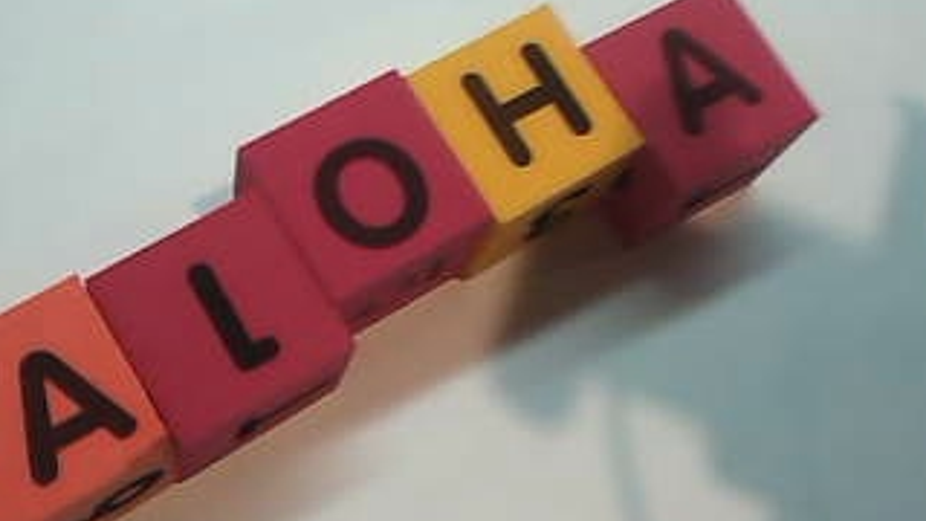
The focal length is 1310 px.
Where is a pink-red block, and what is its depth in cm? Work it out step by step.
Location: (363, 183)
Edge pixels: (312, 114), (419, 292)
Span in pixels = √((419 − 312)² + (292 − 114)²) = 208 px
Physical span ≈ 5.9 cm
Depth = focal length × physical span ÷ span in pixels = 1310 × 5.9 ÷ 208 = 37.2 cm
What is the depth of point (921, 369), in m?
0.405
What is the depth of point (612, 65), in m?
0.371
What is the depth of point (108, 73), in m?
0.407
